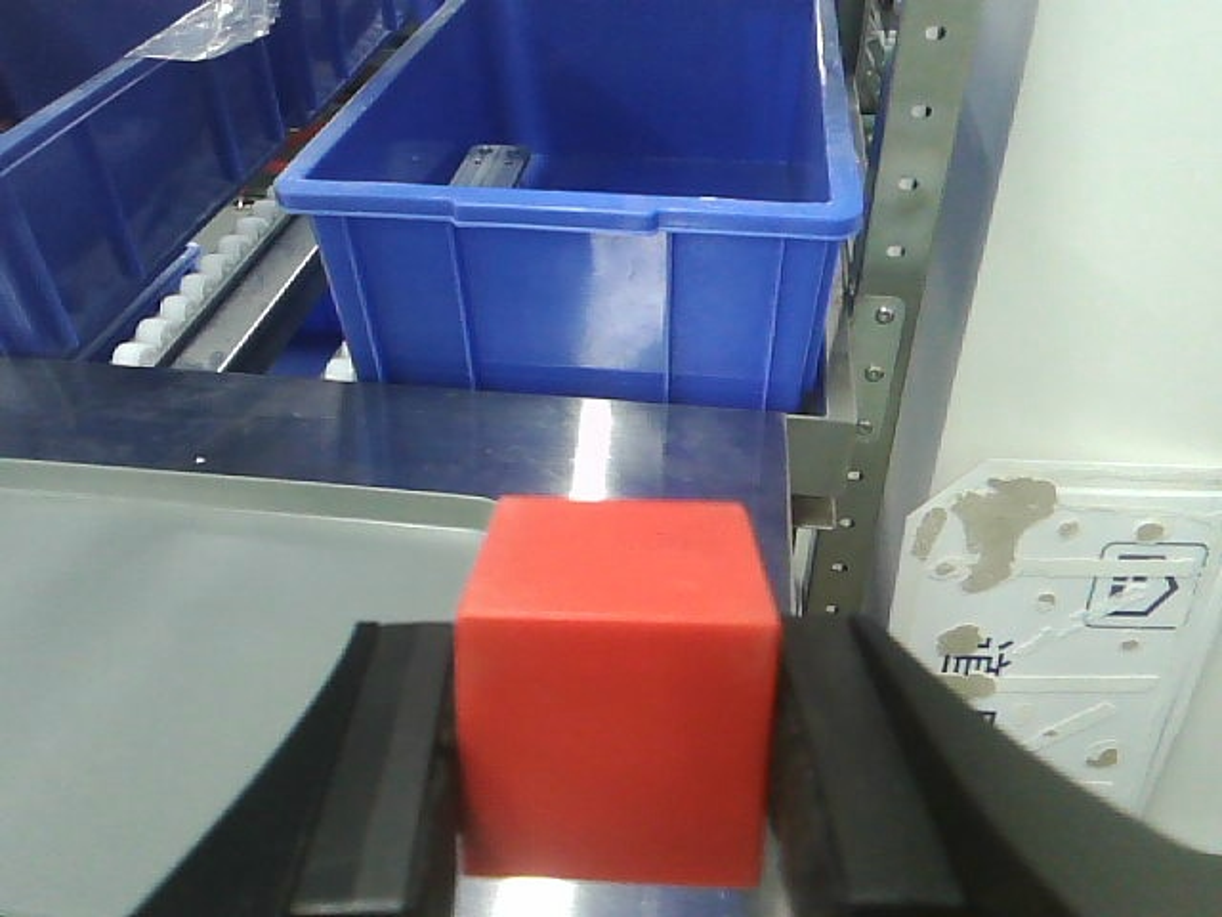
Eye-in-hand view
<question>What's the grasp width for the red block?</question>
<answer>approx. 34 mm</answer>
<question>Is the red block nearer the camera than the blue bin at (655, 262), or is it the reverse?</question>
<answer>the red block</answer>
